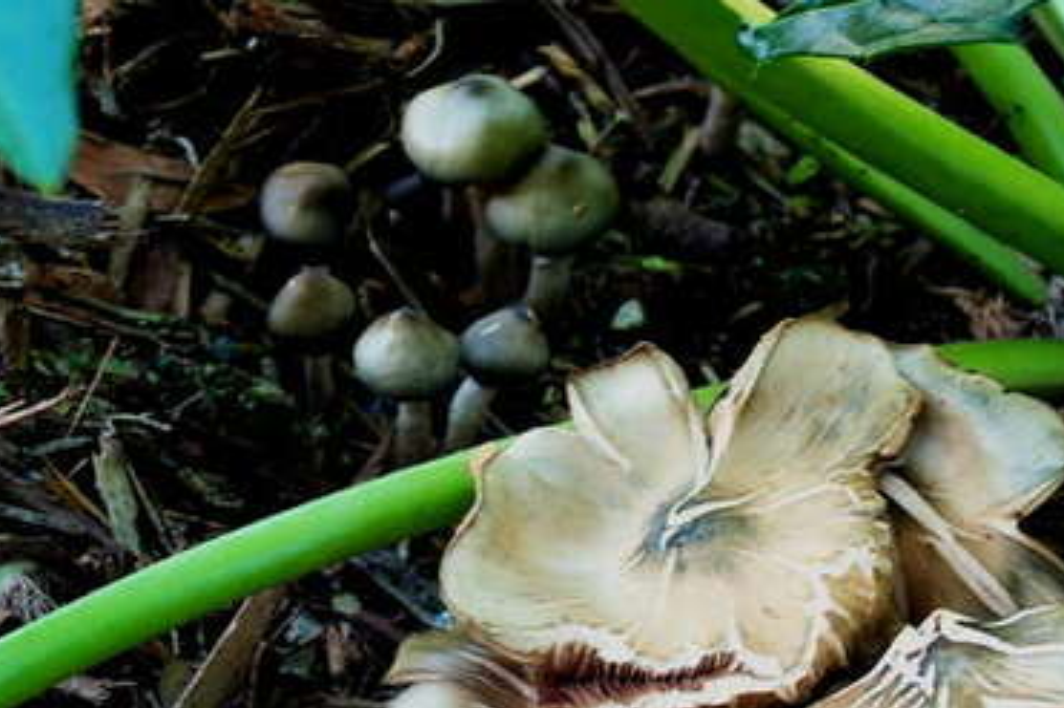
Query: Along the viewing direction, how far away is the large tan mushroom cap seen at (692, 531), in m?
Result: 0.478 m, roughly.
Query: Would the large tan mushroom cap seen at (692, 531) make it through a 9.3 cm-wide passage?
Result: yes
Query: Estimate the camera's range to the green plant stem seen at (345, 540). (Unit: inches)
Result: The green plant stem seen at (345, 540) sits about 18.3 in away.
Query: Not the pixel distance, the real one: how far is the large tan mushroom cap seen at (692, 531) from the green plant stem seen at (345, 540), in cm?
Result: Close to 5.3 cm.
